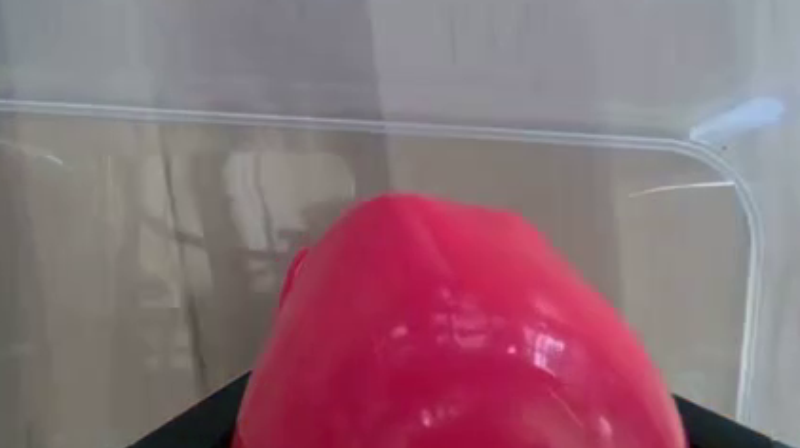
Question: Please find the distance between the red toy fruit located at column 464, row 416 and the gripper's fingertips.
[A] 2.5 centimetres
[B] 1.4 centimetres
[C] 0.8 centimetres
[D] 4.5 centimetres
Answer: [D] 4.5 centimetres

